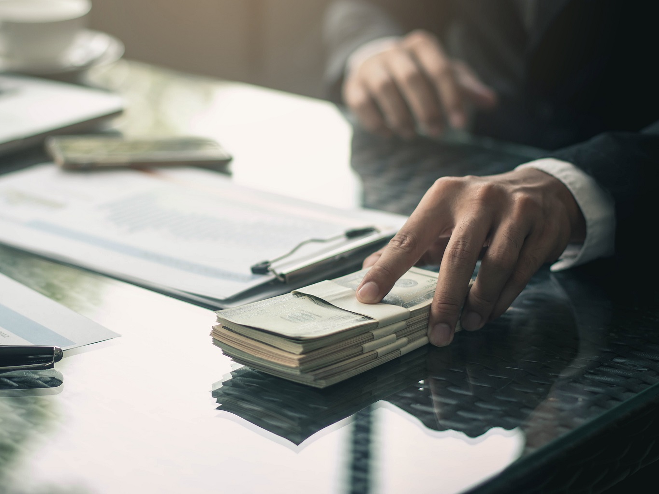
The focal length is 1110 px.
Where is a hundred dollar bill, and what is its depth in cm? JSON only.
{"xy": [330, 311], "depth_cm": 63.8}
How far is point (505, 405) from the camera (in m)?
0.598
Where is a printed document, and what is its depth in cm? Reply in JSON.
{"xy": [145, 222], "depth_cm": 81.6}
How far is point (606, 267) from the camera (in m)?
0.762
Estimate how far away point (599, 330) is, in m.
0.674
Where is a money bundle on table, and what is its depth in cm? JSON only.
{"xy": [328, 328], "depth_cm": 60.6}
